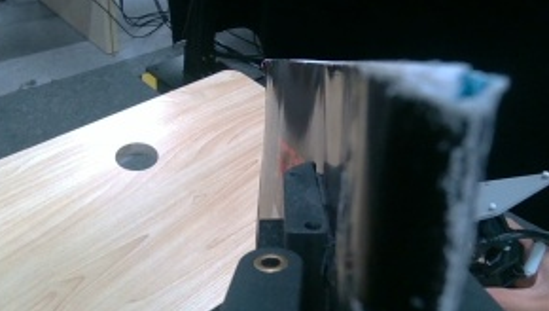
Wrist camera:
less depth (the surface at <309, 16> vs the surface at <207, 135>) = the surface at <207, 135>
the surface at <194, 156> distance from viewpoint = 525 mm
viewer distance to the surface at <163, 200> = 465 mm
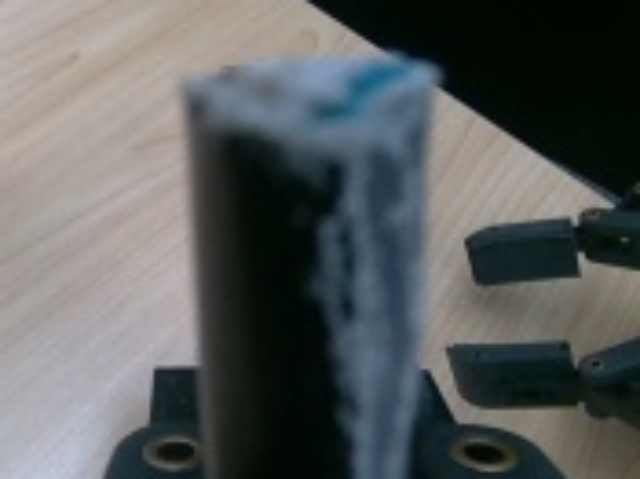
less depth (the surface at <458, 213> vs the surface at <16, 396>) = the surface at <16, 396>
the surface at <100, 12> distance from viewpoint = 382 mm
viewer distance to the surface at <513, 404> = 276 mm
